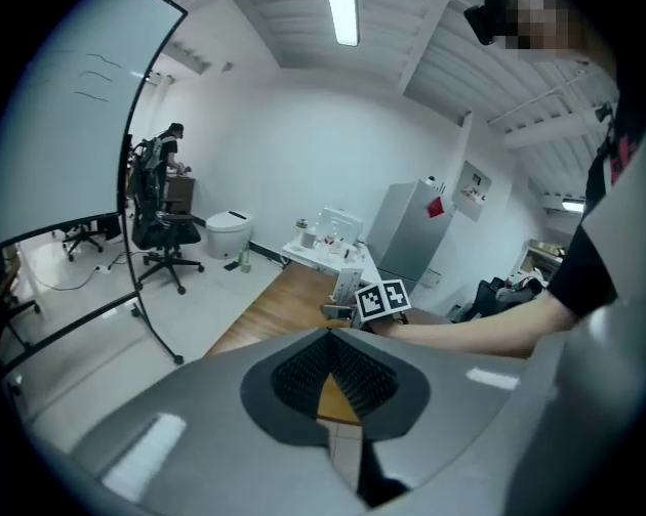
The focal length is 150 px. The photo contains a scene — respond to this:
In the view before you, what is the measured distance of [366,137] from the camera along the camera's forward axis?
4.788ft

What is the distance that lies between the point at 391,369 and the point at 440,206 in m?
1.560

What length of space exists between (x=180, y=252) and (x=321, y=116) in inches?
94.74

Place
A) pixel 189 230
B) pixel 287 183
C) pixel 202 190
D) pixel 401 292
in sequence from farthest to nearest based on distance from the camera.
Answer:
1. pixel 202 190
2. pixel 287 183
3. pixel 189 230
4. pixel 401 292

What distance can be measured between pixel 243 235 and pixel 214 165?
1.257 m

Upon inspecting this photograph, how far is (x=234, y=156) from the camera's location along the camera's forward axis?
1766 millimetres

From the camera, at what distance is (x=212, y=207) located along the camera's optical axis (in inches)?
82.22

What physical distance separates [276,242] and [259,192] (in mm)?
704

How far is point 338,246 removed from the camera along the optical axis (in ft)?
3.386

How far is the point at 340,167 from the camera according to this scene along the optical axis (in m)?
1.625

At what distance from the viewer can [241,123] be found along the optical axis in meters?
1.587

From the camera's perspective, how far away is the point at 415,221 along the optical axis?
119.3cm

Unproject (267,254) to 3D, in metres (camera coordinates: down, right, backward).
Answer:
(-0.052, -0.811, -2.176)

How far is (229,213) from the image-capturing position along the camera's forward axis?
1908mm

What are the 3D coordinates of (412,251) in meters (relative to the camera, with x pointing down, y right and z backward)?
(-0.061, 0.824, -1.301)

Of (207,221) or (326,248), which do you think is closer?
(326,248)

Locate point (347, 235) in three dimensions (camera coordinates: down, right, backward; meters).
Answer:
(-0.161, 0.175, -1.110)

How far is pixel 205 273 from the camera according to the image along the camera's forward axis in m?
1.497

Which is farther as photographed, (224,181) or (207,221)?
(224,181)

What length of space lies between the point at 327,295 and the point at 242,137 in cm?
236.1

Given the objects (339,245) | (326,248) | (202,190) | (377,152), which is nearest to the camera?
(326,248)

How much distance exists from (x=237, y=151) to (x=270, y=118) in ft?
2.071

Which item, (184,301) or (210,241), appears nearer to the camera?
(184,301)
